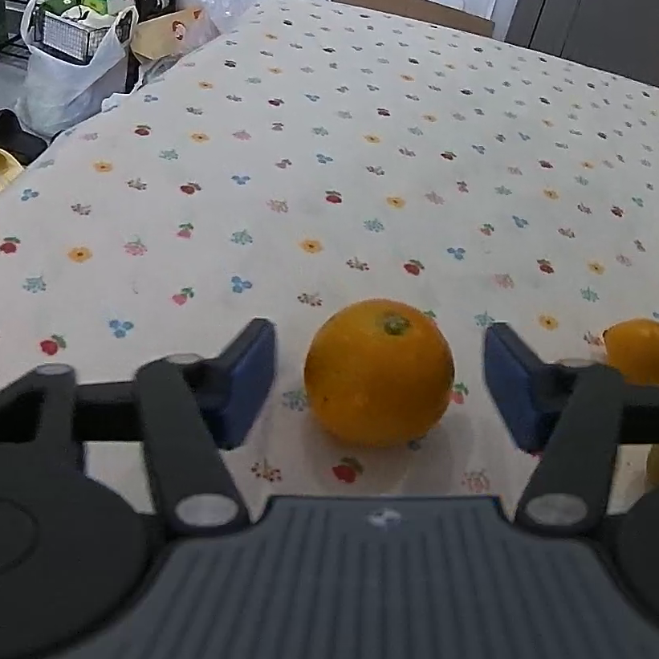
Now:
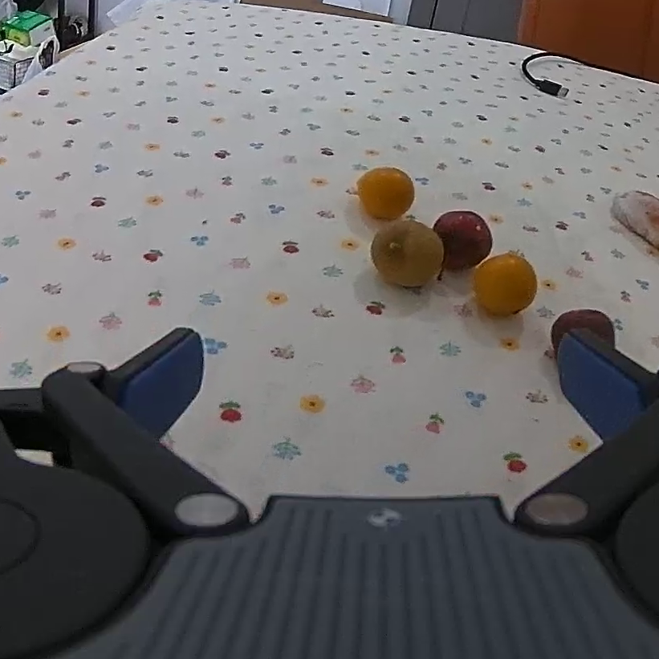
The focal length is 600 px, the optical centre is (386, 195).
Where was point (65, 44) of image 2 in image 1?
[144, 16]
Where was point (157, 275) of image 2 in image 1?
hidden
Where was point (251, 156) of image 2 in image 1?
[452, 272]
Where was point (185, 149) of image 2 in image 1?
[359, 254]
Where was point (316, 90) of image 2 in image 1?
[506, 156]
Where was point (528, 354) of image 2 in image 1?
out of view
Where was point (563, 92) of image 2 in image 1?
out of view
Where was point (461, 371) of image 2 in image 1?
out of view
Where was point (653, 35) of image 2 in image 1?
out of view
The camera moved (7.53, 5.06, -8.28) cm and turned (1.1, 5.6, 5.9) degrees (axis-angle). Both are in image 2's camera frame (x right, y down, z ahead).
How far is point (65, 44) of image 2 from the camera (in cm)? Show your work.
Match in image 1: (144, 16)
Lens distortion: too large to triangulate
Depth by eye ≈ 157.4 cm
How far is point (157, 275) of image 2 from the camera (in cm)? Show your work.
Match in image 1: hidden, so can't triangulate
Depth by eye ≈ 21.4 cm
